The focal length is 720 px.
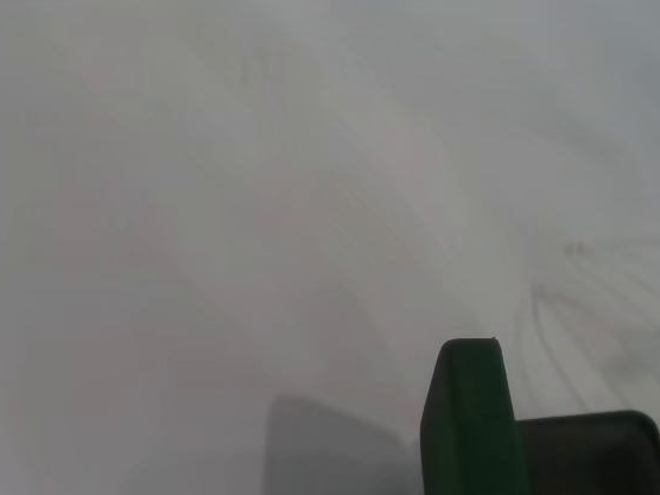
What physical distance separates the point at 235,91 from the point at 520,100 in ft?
0.677

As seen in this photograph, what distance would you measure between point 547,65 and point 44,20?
344mm

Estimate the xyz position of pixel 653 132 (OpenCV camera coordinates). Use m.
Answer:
(0.236, -0.084, 0.537)

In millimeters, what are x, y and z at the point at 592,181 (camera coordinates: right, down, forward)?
(166, -42, 464)

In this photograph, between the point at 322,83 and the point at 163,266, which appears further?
the point at 322,83

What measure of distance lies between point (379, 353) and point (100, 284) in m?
0.121

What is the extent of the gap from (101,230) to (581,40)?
0.432 meters

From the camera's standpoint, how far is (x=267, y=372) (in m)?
0.290

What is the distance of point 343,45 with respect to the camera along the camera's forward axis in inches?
17.26

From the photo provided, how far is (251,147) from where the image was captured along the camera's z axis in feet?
1.185

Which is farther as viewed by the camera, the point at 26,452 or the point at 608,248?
the point at 608,248

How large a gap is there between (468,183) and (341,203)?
0.087m

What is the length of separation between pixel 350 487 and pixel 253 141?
0.175 m

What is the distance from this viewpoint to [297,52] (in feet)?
1.367

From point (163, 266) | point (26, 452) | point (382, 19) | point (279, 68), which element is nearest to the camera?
point (26, 452)

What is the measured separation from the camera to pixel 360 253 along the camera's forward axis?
0.347m

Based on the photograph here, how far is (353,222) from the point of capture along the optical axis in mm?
357

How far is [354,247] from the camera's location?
347 millimetres

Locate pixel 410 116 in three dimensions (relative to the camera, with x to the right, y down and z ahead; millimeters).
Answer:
(47, -76, 424)

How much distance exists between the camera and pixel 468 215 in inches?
15.45

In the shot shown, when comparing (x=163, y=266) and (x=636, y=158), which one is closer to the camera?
(x=163, y=266)

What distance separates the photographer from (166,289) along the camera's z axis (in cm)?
29.4

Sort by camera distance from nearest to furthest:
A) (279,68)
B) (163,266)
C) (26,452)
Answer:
(26,452)
(163,266)
(279,68)
